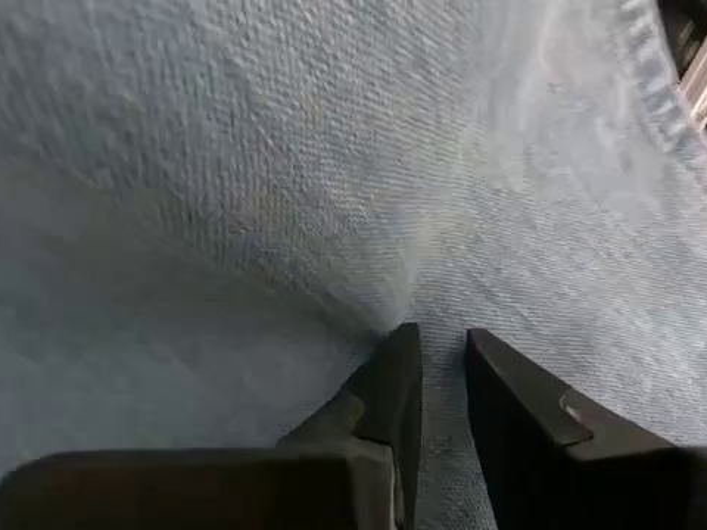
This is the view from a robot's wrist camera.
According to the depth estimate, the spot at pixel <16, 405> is 89 mm from the camera.
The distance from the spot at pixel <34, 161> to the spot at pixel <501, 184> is 100 mm.
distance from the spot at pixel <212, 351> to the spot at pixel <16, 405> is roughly 34 mm
